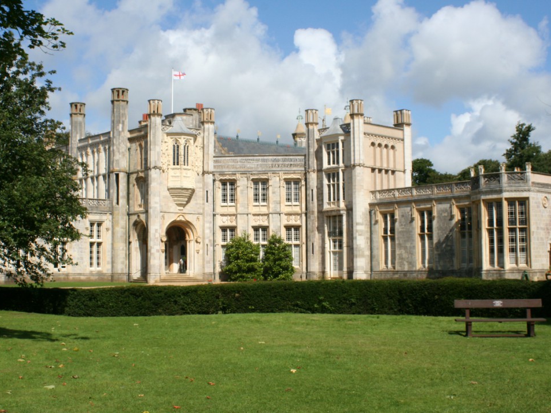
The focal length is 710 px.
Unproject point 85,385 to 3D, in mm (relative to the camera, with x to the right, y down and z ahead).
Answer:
(-3437, 3250, 12784)

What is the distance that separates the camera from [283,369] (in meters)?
14.3

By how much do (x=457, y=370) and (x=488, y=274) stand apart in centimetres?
2756

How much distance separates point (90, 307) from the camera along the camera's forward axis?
27.0m

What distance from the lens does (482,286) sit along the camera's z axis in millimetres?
24650

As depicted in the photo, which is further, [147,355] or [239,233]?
[239,233]

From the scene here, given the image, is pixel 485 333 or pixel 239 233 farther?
pixel 239 233

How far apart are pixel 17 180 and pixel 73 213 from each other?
9.53 feet

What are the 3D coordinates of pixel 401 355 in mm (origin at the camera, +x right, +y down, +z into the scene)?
(2839, 3370, 15896)

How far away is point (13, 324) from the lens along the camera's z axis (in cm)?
2326

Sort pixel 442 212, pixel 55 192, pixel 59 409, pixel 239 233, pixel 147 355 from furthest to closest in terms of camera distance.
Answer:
pixel 239 233 → pixel 442 212 → pixel 55 192 → pixel 147 355 → pixel 59 409

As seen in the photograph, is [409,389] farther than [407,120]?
No

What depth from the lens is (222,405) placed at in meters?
11.2

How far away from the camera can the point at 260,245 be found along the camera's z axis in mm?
53970

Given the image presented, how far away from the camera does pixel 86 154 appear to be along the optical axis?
59.1 meters

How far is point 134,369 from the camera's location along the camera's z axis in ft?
47.2

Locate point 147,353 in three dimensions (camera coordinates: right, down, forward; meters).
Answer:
(-2.99, 3.44, 16.47)

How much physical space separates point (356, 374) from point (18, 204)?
1265cm

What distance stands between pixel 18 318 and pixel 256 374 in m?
14.6

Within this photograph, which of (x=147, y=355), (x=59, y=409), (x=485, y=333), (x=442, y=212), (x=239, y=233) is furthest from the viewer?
(x=239, y=233)

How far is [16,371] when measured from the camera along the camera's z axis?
14137 millimetres

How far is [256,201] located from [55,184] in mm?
31223

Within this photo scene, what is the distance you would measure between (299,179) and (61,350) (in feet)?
127
